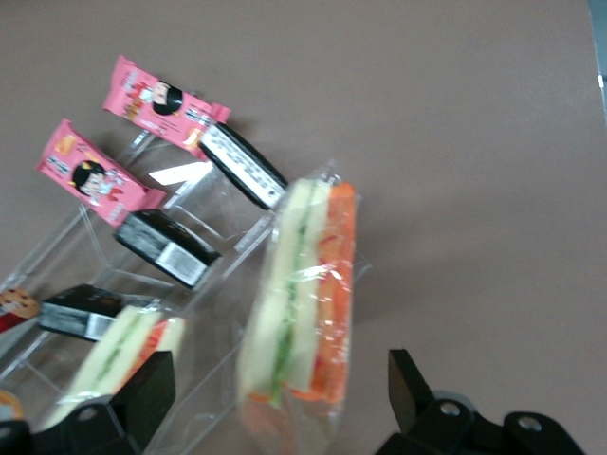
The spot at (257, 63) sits 0.40m from the camera.
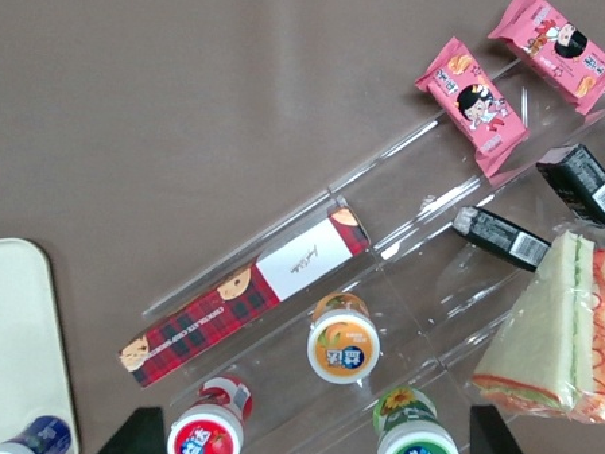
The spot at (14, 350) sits 0.58m from the camera.
